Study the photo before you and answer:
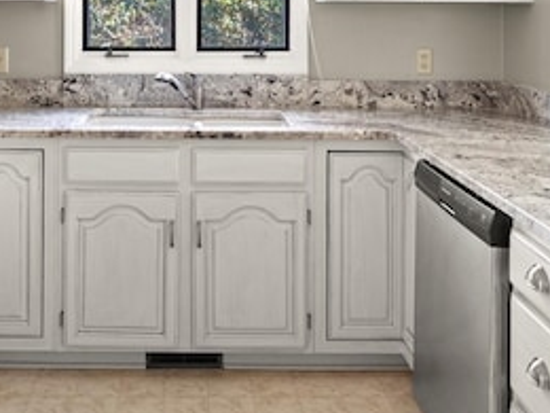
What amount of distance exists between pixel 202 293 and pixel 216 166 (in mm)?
457

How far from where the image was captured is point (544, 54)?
4.11 m

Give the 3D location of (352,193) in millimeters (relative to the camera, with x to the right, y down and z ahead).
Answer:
(266, -48, 3914)

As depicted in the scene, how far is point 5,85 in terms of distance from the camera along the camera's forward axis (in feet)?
14.5

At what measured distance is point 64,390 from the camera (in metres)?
3.74

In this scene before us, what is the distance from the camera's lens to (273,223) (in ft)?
12.8

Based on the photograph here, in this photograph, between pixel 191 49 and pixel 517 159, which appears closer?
pixel 517 159

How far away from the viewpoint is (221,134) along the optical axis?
3809mm

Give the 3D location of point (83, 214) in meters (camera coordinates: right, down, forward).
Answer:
(-0.68, 0.03, 3.83)

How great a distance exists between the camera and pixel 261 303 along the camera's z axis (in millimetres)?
3947

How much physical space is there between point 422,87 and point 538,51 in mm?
546

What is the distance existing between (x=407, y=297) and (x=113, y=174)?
3.65 feet

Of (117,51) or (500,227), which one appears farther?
(117,51)

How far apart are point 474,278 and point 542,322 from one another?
37 centimetres

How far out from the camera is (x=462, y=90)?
15.0ft

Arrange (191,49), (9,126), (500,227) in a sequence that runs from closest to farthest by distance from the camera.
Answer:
(500,227), (9,126), (191,49)

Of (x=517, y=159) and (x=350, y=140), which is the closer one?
(x=517, y=159)

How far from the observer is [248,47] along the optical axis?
14.8 feet

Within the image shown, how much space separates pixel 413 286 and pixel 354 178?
426 mm

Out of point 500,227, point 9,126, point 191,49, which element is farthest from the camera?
point 191,49

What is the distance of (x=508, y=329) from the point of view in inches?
104

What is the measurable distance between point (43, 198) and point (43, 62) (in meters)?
0.86

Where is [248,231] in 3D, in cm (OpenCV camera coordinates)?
(-10, 9, 391)
